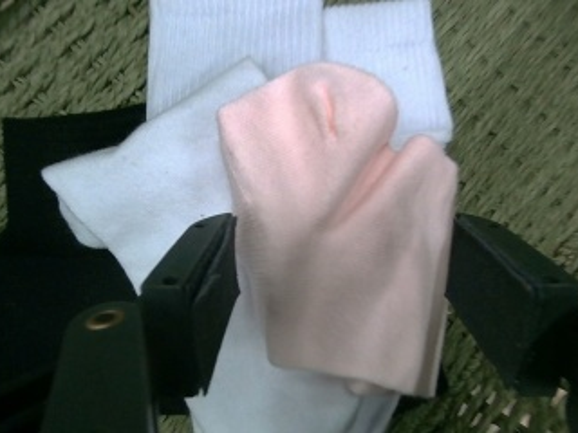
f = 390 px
Q1. If you stretched a string from the sock located at 338,244 straight to the spot at 183,228, how long would it be? Use cm. Reply in plain English.
A1. Measured in 3D, the distance from the sock located at 338,244 to the spot at 183,228 is 5.6 cm.

Q2. Give the depth of the spot at 559,64 relative to the camera. Use cm. Reply in plain English.
A2. The camera sees the spot at 559,64 at a depth of 17.8 cm.

Q3. need distance the spot at 42,271 to the spot at 67,170
Use cm. Reply in plain English.
A3. A string stretched from the spot at 42,271 to the spot at 67,170 would measure 3.5 cm.

